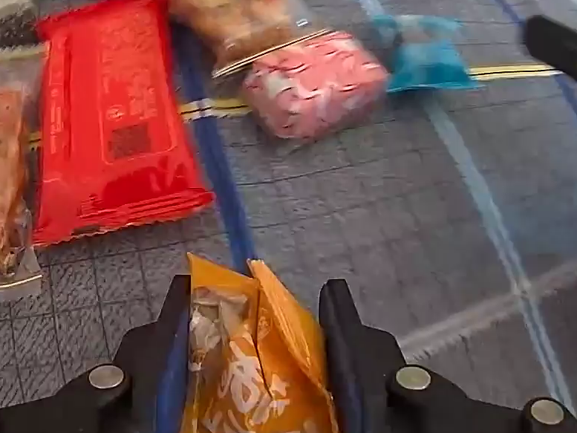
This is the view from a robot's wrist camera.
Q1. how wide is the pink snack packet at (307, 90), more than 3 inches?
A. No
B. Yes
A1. A

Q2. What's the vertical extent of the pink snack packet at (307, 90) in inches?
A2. 1.0 inches

